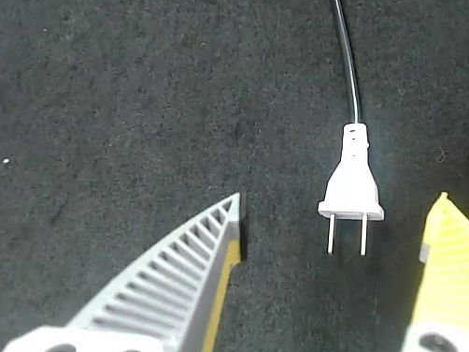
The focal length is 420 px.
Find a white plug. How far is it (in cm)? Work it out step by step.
Location: (352, 190)
Opposite edges: (325, 196), (376, 185)
Size in the image = √((376 - 325)² + (196 - 185)²) = 52 px
True size ≈ 2.0 cm
Distance from the camera = focal length · true size / size in the image = 420 · 2.0 / 52 = 16.2 cm
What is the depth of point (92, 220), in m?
0.18
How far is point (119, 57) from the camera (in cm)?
19.7
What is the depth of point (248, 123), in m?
0.19
